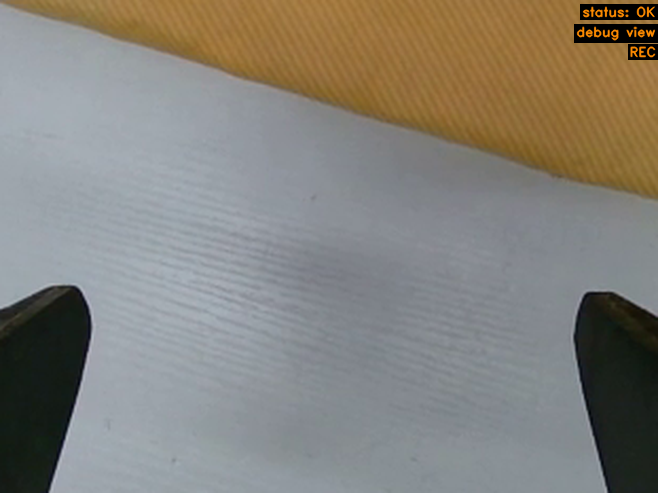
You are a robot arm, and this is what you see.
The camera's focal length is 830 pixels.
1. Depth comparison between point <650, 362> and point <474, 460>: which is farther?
point <474, 460>
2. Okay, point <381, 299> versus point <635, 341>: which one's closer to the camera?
point <635, 341>
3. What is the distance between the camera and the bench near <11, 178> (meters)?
0.261 m
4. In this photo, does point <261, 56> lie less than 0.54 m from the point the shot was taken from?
yep
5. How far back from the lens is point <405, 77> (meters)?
0.241 m
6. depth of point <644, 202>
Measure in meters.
0.250 m
